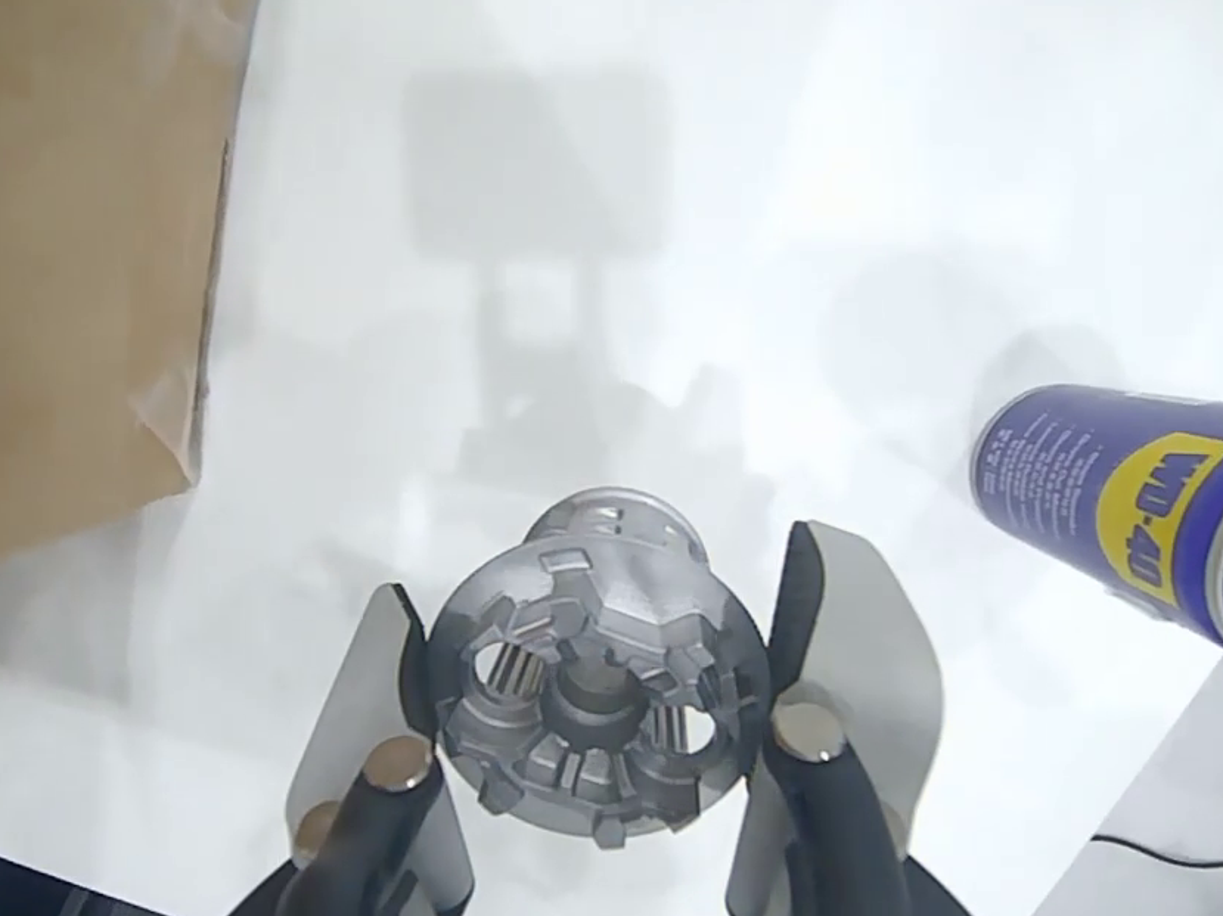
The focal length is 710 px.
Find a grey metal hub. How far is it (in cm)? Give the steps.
Pixel: (596, 676)
Opposite edges: (503, 555), (699, 812)
Span in the image = √((699 - 503)² + (812 - 555)²) = 323 px
Actual span ≈ 5.1 cm
Distance = focal length · actual span / span in the image = 710 · 5.1 / 323 = 11.2 cm
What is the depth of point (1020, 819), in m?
0.248
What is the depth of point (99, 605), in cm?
22.6
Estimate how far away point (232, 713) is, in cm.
23.9
